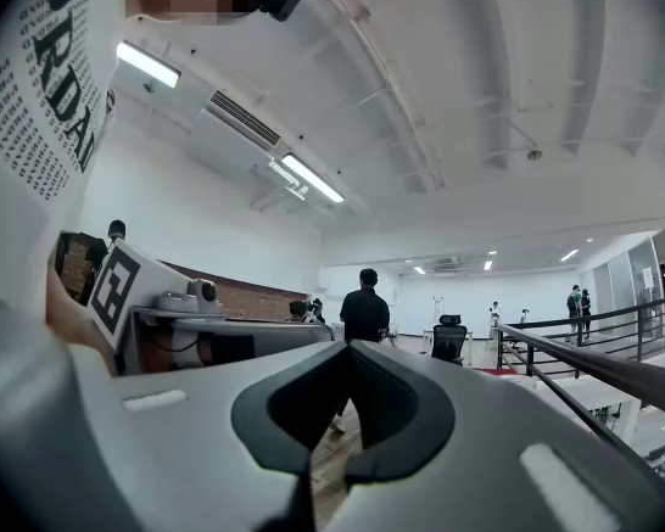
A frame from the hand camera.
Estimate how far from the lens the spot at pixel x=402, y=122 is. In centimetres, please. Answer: 169.8 cm
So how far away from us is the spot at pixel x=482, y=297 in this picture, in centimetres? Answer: 480.3 cm
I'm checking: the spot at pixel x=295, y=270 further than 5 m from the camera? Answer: No
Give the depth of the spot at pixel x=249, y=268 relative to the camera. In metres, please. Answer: 3.131 m
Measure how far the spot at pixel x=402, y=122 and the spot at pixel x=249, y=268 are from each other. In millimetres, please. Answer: 3213 mm
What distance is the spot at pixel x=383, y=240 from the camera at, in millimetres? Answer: 3364 mm
